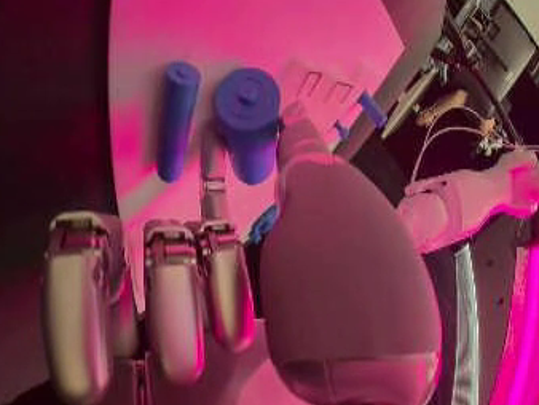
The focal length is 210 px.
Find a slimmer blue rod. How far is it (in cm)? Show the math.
Position in the image: (177, 121)
Endpoints: (170, 182), (183, 62)
Span in pixels = sqrt((183 - 170)**2 + (182 - 62)**2) = 121 px
True span ~ 5.0 cm
Depth = focal length * true span / span in pixels = 210 * 5.0 / 121 = 8.7 cm
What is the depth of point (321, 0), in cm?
10.6
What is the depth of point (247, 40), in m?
0.10
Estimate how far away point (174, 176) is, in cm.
10.6
